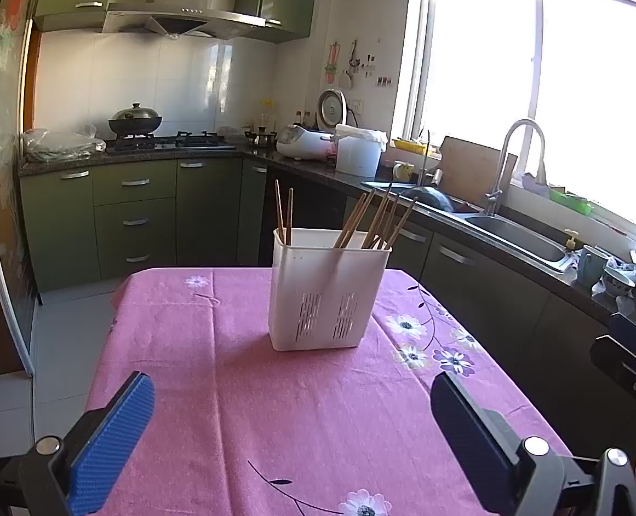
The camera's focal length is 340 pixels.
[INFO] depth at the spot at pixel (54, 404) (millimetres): 912
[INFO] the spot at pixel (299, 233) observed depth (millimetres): 436
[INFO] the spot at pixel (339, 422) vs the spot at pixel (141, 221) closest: spot at pixel (339, 422)
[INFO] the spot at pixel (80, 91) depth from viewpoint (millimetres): 1510
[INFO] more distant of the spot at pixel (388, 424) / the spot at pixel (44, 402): spot at pixel (44, 402)
